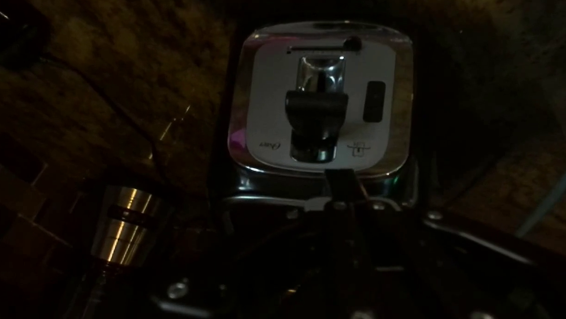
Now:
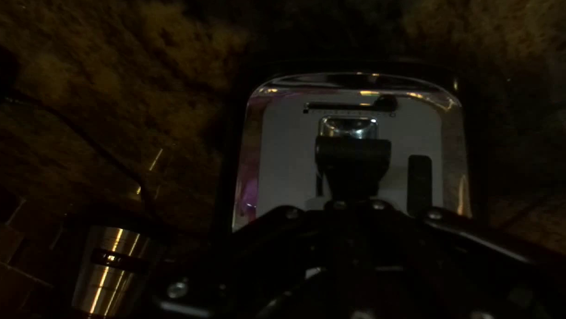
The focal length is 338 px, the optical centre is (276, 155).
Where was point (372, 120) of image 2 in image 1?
[341, 57]
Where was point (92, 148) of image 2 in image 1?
[110, 109]
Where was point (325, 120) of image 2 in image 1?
[304, 59]
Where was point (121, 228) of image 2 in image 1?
[135, 188]
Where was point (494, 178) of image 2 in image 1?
[461, 128]
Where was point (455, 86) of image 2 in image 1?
[408, 29]
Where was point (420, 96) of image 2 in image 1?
[380, 37]
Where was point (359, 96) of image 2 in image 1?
[331, 39]
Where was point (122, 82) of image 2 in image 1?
[138, 42]
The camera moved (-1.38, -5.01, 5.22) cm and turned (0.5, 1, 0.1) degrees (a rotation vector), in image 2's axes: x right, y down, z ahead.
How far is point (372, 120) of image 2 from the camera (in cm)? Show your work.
Match in image 1: (341, 57)
Lens distortion: small
With the camera's turn undone = (341, 57) rotated by (-0.5, -1, -0.1) degrees = (335, 60)
Disparity in y = 60 - 120 = -60 px
Pixels from centre = 60 - 155 = -95 px
Depth = (focal length × move down - pixels from centre × move ahead) / disparity = (338 × (-5.01) - (-95) × 5.22) / (-60) = (-1693.38 - (-495.9)) / (-60) = -1197.48 / (-60) = 20.0 cm
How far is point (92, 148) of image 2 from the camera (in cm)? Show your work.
Match in image 1: (110, 109)
Lens distortion: small
With the camera's turn undone = (110, 109) rotated by (-0.5, -1, -0.1) degrees = (103, 112)
Disparity in y = 112 - 148 = -36 px
Pixels from centre = 112 - 155 = -43 px
Depth = (focal length × move down - pixels from centre × move ahead) / disparity = (338 × (-5.01) - (-43) × 5.22) / (-36) = (-1693.38 - (-224.46)) / (-36) = -1468.92 / (-36) = 40.8 cm
